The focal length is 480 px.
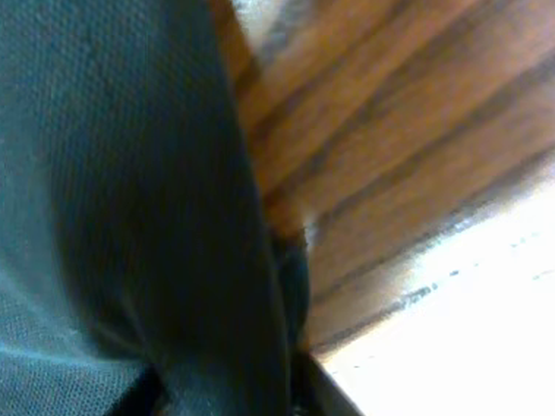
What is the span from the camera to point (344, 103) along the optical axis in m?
0.066

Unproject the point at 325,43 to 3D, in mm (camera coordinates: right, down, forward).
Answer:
(6, -21, 61)

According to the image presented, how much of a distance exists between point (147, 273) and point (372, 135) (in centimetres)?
4.2

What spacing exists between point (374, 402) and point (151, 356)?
48 mm

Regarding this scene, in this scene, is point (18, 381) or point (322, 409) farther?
point (18, 381)

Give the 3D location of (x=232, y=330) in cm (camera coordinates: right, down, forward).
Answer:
(-0.8, 2.1, 8.0)

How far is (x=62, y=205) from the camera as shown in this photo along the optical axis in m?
0.073

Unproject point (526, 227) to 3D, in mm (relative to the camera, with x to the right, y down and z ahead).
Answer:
(37, 3, 74)

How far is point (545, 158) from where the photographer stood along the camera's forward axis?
0.068 m

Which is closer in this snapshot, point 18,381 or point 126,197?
point 126,197

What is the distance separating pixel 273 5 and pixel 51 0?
1.11 inches

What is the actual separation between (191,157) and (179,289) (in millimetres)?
23

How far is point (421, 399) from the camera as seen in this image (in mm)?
99

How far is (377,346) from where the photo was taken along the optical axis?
92 mm

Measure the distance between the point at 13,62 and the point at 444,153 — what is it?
6.1cm

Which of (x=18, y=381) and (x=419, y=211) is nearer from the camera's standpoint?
(x=419, y=211)

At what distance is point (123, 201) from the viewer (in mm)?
72

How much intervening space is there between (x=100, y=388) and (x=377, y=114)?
76 mm

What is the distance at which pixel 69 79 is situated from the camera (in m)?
0.063

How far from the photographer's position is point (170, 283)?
0.255 feet

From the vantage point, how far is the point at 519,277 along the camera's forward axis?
0.260ft
